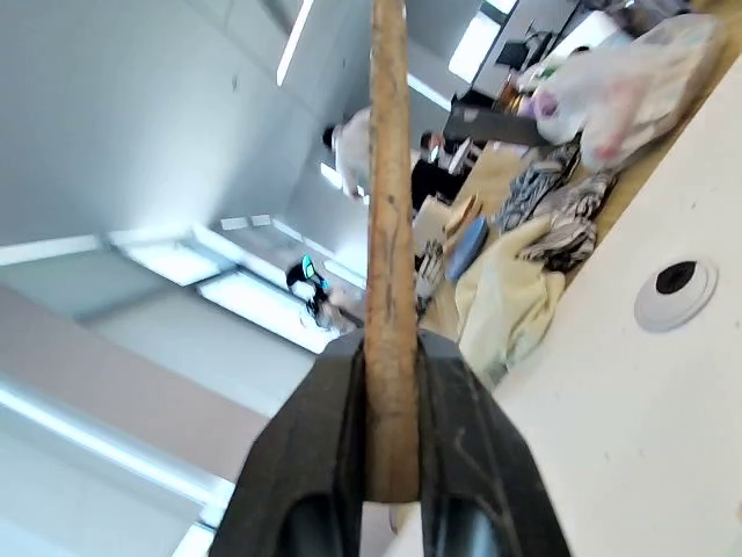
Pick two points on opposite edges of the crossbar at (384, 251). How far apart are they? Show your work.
True span ≈ 1.1 cm
Opposite edges: (369, 252), (412, 251)
Apparent span = sqrt((412 - 369)^2 + (252 - 251)^2) = 43 px
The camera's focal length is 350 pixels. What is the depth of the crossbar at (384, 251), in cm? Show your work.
Distance from the camera = focal length * true span / apparent span = 350 * 1.1 / 43 = 9.0 cm
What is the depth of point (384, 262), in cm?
8.7
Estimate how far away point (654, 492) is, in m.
0.20
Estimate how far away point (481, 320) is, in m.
0.44
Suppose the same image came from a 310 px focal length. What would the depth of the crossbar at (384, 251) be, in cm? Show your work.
Distance from the camera = focal length * true span / apparent span = 310 * 1.1 / 43 = 7.9 cm
